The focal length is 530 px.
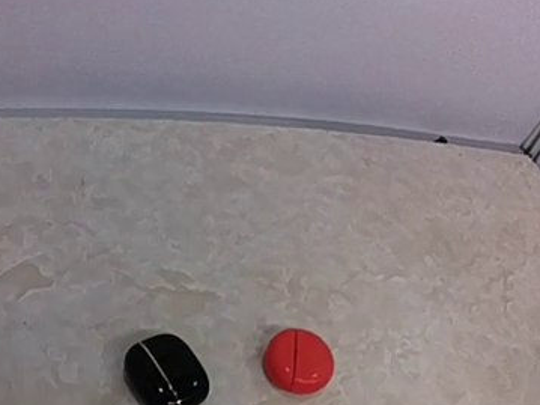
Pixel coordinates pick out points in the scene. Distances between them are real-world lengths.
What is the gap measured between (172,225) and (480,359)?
0.297m

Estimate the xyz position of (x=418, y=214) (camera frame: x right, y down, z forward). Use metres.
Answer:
(0.163, 0.011, 0.570)

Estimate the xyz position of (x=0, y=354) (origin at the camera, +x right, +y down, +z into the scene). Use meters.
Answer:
(-0.168, 0.093, 0.293)

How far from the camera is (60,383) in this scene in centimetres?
29.6

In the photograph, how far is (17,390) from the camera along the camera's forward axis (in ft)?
0.923

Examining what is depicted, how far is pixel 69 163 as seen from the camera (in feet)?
1.438

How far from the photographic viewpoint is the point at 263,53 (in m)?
0.571

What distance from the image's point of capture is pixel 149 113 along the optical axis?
0.557 m

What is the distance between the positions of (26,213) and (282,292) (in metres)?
0.211

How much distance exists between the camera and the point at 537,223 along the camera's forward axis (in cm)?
67.1

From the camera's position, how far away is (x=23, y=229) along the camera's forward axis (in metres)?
0.370

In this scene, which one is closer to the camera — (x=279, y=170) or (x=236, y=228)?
(x=236, y=228)

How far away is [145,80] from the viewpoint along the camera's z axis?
54.0 centimetres

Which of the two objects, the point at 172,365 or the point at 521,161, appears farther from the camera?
the point at 521,161

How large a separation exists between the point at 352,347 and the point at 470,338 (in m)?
0.133

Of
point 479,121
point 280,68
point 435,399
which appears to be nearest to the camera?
point 435,399

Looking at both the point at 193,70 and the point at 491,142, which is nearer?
the point at 193,70

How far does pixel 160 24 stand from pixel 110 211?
0.669 ft

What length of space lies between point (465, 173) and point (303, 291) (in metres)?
0.370

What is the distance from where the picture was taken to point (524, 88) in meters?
0.769

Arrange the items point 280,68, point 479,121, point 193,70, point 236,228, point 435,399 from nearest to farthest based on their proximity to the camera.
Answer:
1. point 435,399
2. point 236,228
3. point 193,70
4. point 280,68
5. point 479,121

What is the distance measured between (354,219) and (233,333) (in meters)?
0.200

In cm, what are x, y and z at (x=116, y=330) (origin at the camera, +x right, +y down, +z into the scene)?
(-10.3, 8.5, 33.8)
